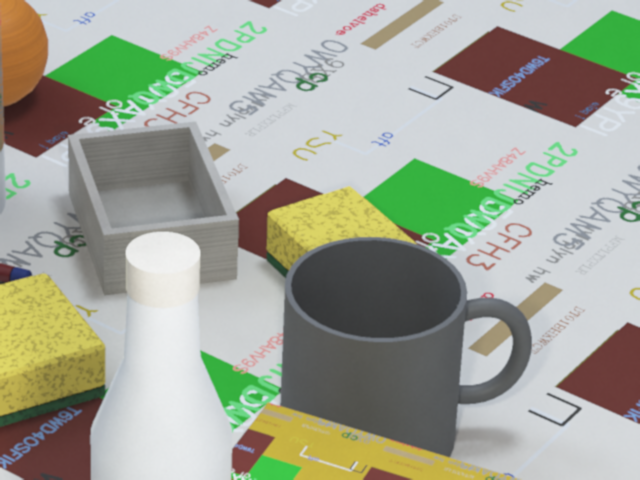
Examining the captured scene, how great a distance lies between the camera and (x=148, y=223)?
1.536 metres

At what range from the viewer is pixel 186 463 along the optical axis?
3.736 feet

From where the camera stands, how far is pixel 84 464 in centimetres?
136.2

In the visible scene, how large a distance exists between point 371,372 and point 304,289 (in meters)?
0.075

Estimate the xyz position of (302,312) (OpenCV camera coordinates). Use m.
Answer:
(-0.008, 0.035, 1.320)

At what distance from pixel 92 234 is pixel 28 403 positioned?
0.144 metres

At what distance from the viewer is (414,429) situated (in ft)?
4.392

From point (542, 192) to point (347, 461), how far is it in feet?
1.225

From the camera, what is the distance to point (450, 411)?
135.6 cm

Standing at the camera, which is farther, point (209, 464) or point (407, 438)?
point (407, 438)

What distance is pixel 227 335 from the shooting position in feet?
4.777

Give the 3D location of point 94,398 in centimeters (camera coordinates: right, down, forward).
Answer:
(-11.6, 8.1, 140.5)

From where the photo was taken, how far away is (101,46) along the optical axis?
170.2cm

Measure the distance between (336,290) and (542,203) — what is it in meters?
0.228

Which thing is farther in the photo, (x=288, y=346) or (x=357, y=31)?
(x=357, y=31)

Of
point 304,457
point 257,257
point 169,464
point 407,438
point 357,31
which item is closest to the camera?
point 169,464

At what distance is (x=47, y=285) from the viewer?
4.696ft
